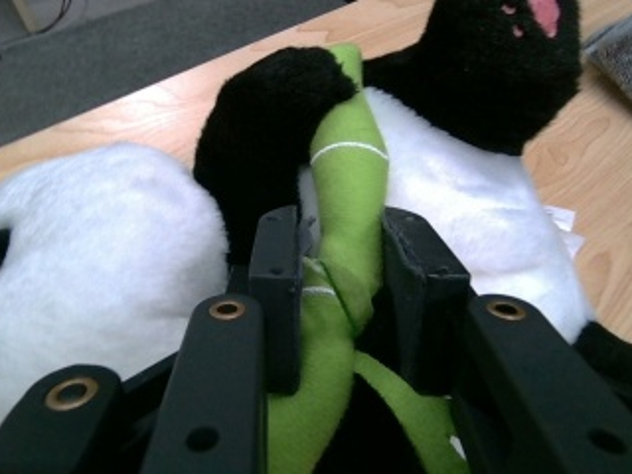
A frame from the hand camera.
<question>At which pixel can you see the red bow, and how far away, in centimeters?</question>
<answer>I'd need a view that shows the red bow, and this one doesn't.</answer>
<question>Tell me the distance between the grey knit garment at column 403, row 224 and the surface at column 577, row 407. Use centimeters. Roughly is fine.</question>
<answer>I can't see the grey knit garment here.</answer>
<question>Roughly how far is the surface at column 74, row 141 from the surface at column 370, row 212 in the actual scene, in centimeters? Roughly is fine.</question>
<answer>About 21 cm.</answer>
